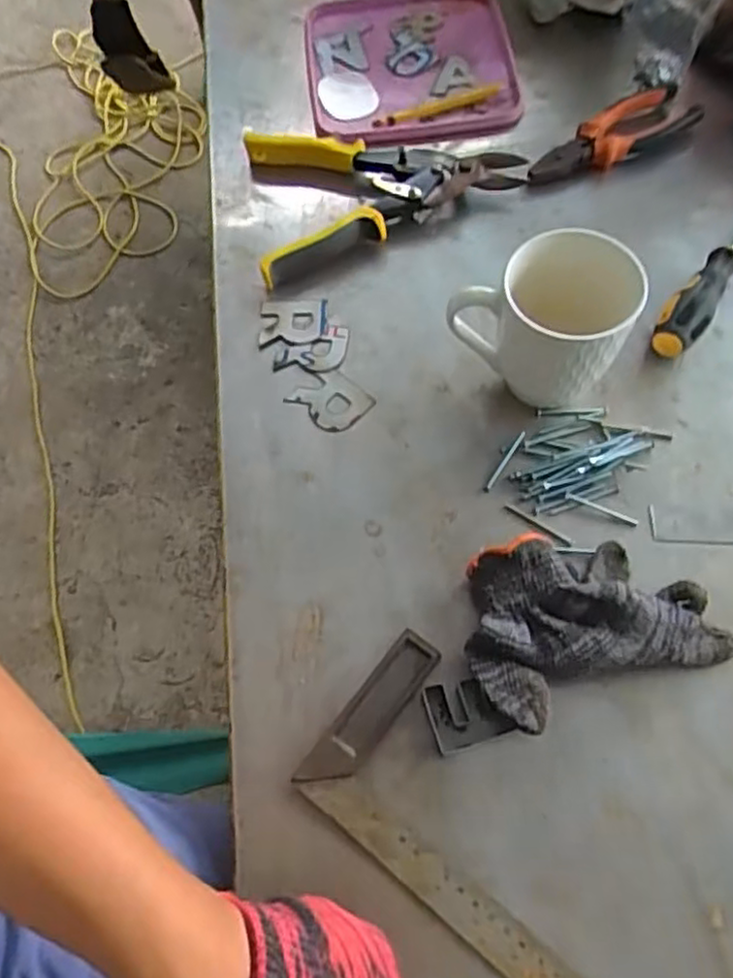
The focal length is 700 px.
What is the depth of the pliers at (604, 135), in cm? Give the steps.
Edge pixels: (527, 177), (674, 97)
Physical size parallel to the image plane ≈ 14.2 cm
Apparent size = √((674 − 527)² + (177 − 97)²) = 167 px
Depth = focal length × physical size ÷ apparent size = 700 × 14.2 ÷ 167 = 59.5 cm
